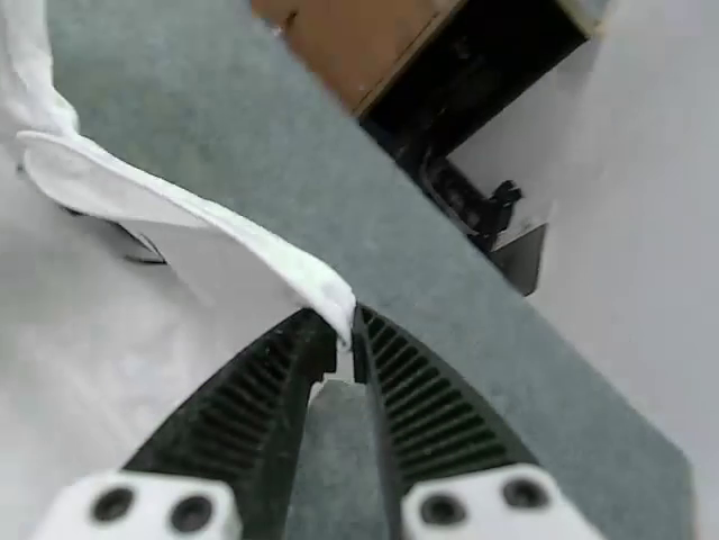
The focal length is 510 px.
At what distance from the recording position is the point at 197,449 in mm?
87

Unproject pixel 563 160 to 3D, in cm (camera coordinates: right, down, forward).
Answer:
(63.2, -30.8, 154.0)

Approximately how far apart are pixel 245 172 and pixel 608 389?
0.43 meters

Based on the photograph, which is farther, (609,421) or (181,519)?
(609,421)

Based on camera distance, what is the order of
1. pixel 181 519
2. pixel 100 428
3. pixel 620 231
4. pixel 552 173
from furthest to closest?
pixel 552 173
pixel 620 231
pixel 100 428
pixel 181 519

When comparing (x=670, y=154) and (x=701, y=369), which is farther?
(x=670, y=154)

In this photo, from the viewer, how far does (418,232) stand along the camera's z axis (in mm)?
475

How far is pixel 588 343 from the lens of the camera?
39.87 inches

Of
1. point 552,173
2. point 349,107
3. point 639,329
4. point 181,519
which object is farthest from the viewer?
point 552,173

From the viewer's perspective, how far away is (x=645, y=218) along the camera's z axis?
1119 millimetres

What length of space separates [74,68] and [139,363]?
0.690ft

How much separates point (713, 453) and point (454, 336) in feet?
1.67

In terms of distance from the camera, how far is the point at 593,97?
1583 millimetres

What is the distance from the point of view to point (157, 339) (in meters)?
0.30

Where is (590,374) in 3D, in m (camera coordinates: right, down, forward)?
(0.246, 0.116, 0.532)

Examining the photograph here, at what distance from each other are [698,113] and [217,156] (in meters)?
1.25

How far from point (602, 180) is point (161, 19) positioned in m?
1.22

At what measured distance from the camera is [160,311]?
304 millimetres

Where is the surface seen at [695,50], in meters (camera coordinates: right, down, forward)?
(0.889, -0.551, 1.318)

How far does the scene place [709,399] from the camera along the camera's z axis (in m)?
0.74

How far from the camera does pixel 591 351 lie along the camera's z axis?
991 millimetres

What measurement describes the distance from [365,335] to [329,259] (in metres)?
0.28

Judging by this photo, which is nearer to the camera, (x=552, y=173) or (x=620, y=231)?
(x=620, y=231)
